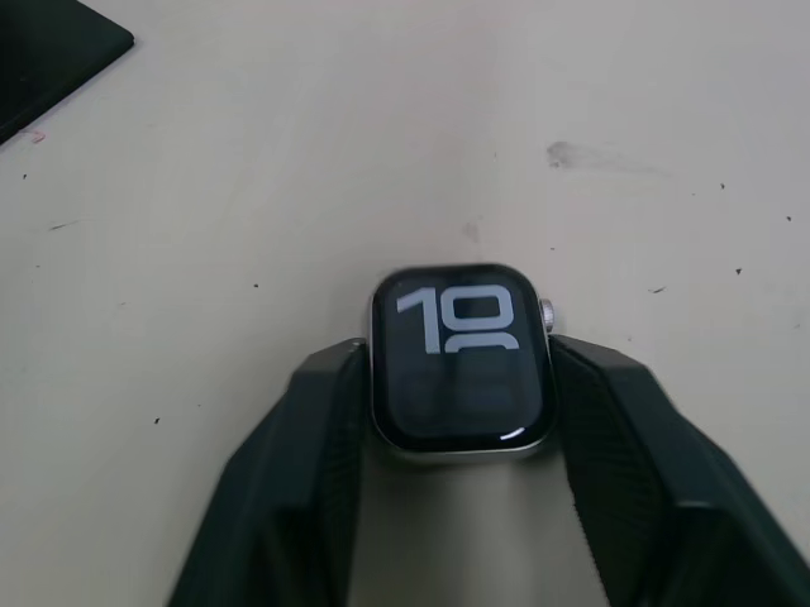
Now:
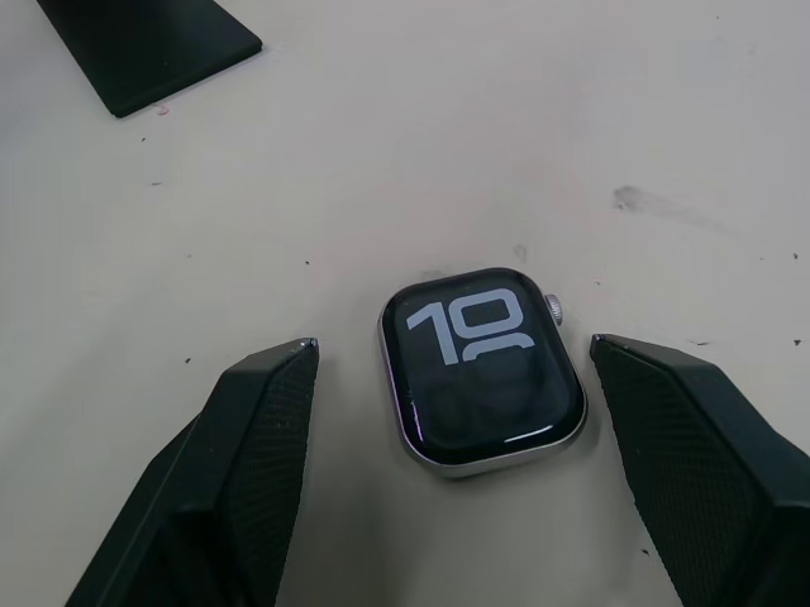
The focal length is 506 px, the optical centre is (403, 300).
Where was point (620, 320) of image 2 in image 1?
[579, 282]
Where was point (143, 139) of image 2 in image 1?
[24, 174]
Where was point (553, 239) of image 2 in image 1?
[499, 211]
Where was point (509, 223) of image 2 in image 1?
[452, 202]
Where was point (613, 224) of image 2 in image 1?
[552, 184]
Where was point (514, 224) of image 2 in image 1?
[457, 202]
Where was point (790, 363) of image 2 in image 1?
[734, 293]
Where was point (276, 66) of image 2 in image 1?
[158, 62]
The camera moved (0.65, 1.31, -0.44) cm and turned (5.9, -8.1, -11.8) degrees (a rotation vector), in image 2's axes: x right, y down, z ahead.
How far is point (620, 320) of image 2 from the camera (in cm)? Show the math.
In image 1: (579, 282)
Lens distortion: small
Without the rotation = (579, 282) rotated by (-5.9, 8.1, 11.8) degrees = (659, 381)
Disparity in y = 381 − 320 = 61 px
Pixels from centre = 381 − 300 = 81 px
Depth = (focal length × move down − pixels from centre × move ahead) / disparity = (506 × 1.31 − 81 × (-0.44)) / 61 = (662.86 − (-35.64)) / 61 = 698.5 / 61 = 11.5 cm
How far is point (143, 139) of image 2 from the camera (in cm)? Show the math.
In image 1: (24, 174)
Lens distortion: small
Without the rotation = (24, 174) rotated by (-5.9, 8.1, 11.8) degrees = (157, 176)
Disparity in y = 176 − 139 = 37 px
Pixels from centre = 176 − 300 = -124 px
Depth = (focal length × move down − pixels from centre × move ahead) / disparity = (506 × 1.31 − (-124) × (-0.44)) / 37 = (662.86 − 54.56) / 37 = 608.3 / 37 = 16.4 cm
